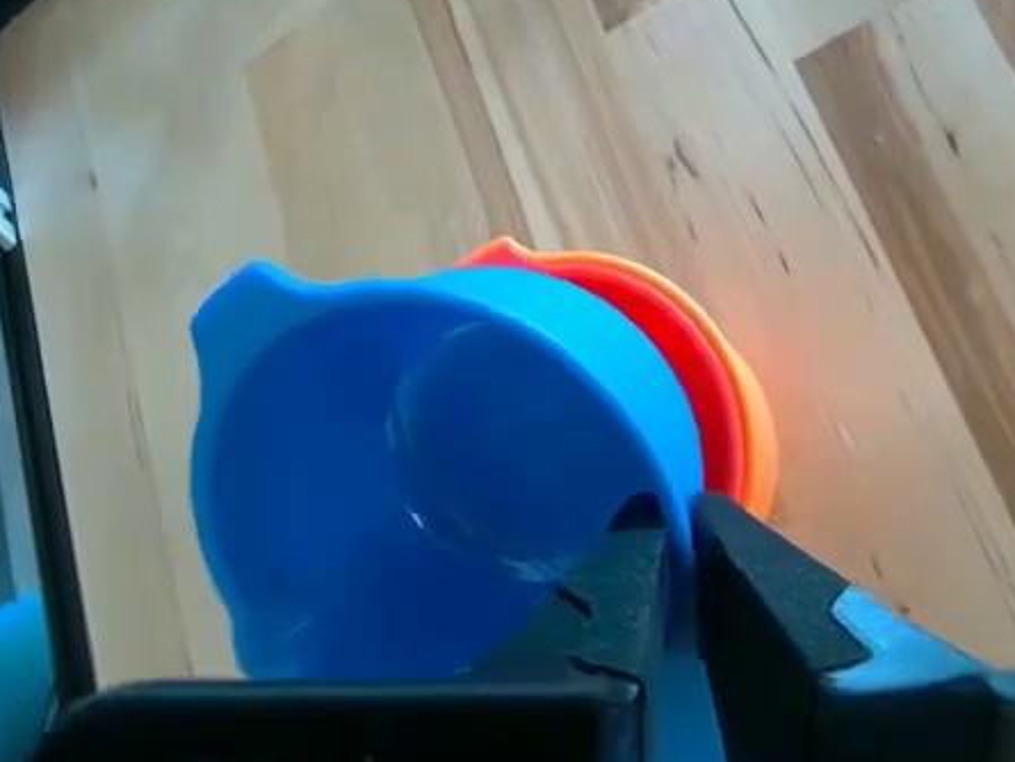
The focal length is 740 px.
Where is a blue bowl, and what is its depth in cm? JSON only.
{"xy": [445, 414], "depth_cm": 13.7}
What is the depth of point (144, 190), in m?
0.30
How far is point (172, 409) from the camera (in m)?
0.28
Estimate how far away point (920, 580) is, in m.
0.18
